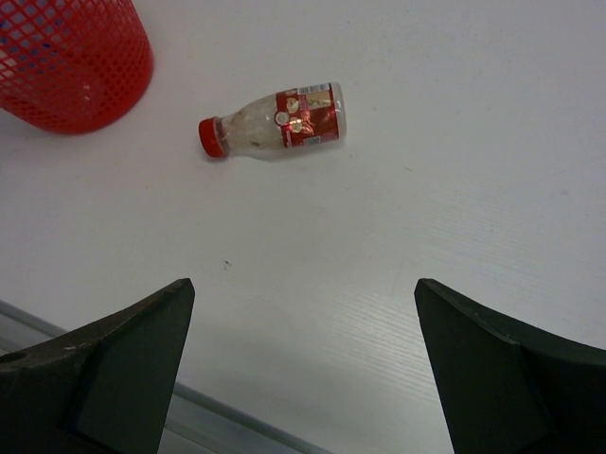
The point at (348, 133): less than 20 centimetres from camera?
no

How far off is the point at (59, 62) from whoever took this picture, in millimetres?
340 millimetres

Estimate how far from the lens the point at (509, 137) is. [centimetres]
38.5 centimetres

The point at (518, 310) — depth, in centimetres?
32.8 centimetres

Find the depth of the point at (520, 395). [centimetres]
7.6 centimetres

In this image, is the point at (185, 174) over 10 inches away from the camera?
yes

